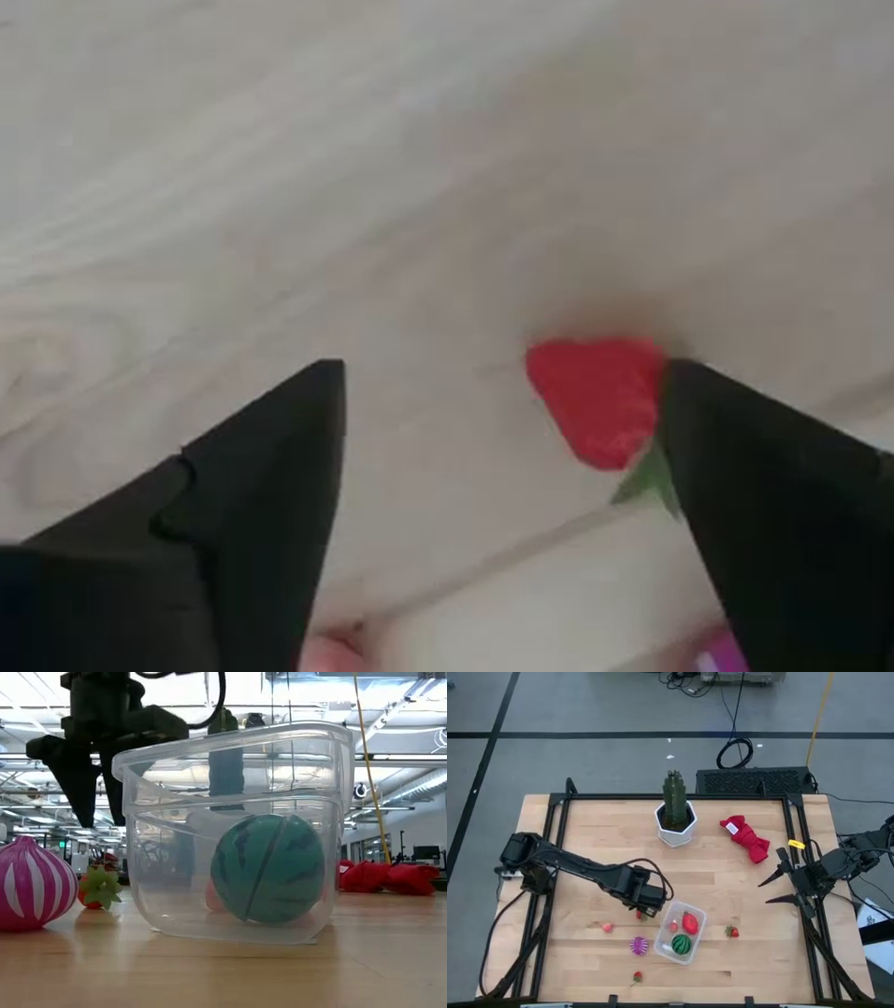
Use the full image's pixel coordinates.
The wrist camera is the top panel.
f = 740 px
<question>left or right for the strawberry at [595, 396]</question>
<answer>right</answer>
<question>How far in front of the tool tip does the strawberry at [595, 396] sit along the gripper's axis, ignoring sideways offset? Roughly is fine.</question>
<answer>6cm</answer>
